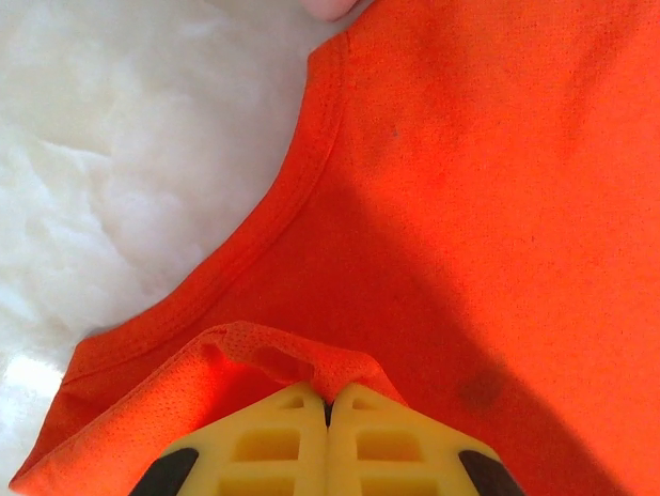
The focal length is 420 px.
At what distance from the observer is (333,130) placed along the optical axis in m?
0.157

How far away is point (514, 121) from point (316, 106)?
0.080 m

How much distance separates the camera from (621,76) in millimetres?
169

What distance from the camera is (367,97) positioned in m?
0.158

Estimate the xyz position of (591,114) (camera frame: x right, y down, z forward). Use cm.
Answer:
(10.6, -5.4, 17.1)

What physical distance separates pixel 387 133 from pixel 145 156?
8.9 cm

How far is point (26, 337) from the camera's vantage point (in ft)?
0.504

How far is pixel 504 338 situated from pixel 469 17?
0.131 meters

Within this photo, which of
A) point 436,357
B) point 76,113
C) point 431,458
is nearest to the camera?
point 431,458

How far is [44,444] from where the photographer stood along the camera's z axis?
0.460 feet

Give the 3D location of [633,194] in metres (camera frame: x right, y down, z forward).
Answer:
(0.131, -0.023, 0.181)

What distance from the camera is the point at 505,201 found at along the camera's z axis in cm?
17.4

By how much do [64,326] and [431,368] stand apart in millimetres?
147

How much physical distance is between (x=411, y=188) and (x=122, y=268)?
0.375 feet

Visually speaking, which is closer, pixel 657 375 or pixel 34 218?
pixel 34 218

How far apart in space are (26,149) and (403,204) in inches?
5.39

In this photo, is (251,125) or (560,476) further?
(560,476)

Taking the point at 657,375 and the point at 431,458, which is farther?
the point at 657,375

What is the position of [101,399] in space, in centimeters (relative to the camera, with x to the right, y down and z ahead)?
(-8.2, 5.5, 14.9)

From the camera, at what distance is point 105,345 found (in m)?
0.154

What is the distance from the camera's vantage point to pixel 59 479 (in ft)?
0.406

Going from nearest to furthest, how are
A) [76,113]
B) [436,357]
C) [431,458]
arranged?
[431,458], [76,113], [436,357]

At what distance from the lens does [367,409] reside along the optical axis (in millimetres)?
79
